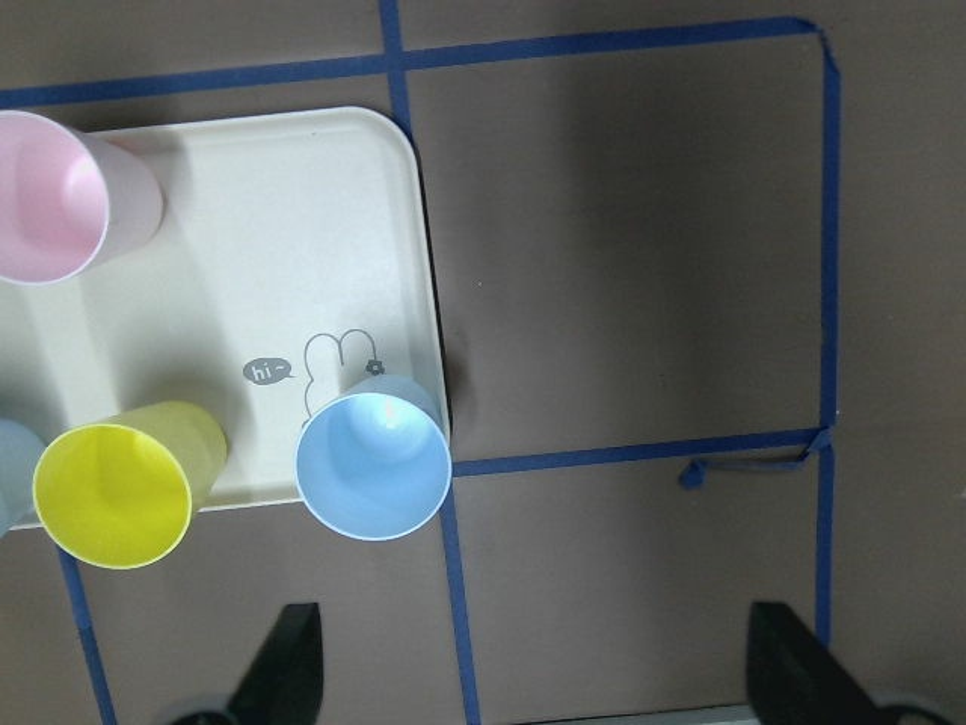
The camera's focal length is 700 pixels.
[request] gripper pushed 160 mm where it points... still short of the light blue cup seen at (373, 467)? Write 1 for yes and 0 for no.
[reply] 1
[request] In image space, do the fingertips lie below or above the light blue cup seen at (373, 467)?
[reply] below
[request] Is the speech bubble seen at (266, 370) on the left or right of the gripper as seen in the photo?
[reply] left
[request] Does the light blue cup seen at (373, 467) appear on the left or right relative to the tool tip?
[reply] left
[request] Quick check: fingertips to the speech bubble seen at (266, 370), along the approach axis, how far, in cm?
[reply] 20.6 cm
